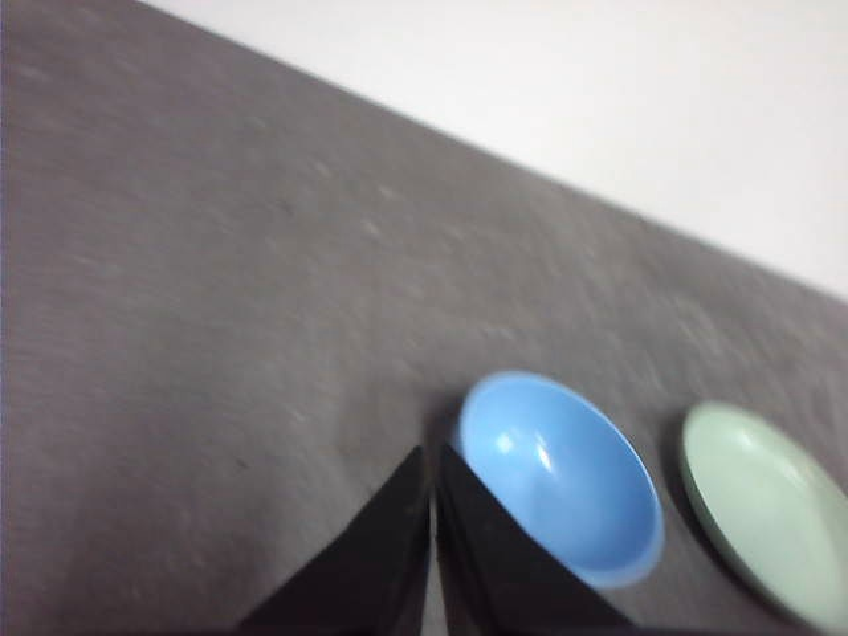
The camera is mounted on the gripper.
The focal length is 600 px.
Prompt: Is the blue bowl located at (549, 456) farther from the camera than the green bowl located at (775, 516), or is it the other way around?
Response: green bowl

